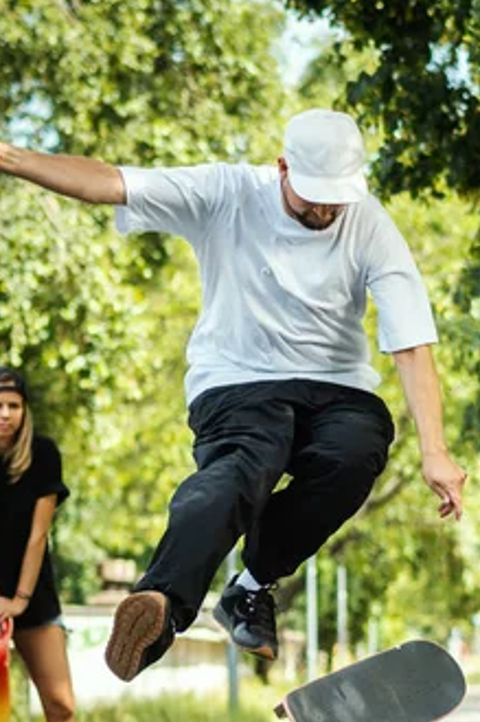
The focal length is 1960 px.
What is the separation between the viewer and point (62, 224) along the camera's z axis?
19.2 metres

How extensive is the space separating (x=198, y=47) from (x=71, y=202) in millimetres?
2331

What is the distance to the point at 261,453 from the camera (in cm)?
557

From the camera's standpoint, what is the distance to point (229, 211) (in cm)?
584

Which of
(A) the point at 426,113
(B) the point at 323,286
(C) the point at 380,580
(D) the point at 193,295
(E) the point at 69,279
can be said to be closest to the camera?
(B) the point at 323,286

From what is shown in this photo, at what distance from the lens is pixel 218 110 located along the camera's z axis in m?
20.6

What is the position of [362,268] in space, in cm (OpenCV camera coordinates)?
(36, -27, 581)

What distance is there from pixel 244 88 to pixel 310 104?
9.53m

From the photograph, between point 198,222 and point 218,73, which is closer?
point 198,222

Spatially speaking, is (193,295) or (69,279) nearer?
(69,279)

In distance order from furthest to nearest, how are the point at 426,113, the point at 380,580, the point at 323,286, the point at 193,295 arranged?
the point at 380,580, the point at 193,295, the point at 426,113, the point at 323,286

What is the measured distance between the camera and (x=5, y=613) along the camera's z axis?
8.43 m

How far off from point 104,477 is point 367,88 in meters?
17.4

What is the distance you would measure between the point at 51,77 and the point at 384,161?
6.76 meters

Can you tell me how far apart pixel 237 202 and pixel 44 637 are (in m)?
3.57

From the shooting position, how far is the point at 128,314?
19.3 meters

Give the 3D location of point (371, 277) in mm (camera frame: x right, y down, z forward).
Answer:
(389, -246, 5796)

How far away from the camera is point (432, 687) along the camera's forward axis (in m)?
5.74

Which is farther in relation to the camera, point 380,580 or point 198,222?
point 380,580

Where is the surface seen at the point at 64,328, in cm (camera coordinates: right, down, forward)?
(-176, -33, 1978)

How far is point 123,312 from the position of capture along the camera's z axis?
1930cm

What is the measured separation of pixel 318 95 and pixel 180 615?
26.3 meters

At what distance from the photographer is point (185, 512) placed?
534 centimetres
